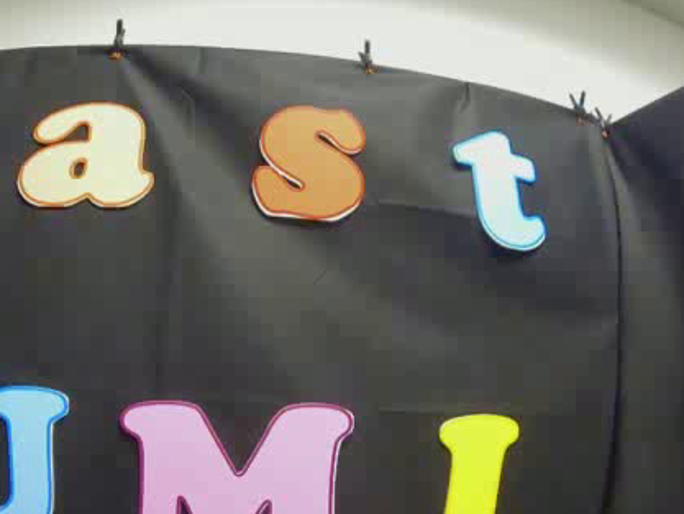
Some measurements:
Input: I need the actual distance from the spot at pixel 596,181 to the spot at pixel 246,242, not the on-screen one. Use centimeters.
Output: 75.2 centimeters or so.
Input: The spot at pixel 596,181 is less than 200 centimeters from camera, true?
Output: Yes.
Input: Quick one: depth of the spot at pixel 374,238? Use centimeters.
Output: It's roughly 85.1 centimeters from the lens.
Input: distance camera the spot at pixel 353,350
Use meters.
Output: Around 0.781 meters.
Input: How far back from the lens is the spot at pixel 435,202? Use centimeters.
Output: 90.2 centimeters from the camera.
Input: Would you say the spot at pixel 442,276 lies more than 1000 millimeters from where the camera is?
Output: No.
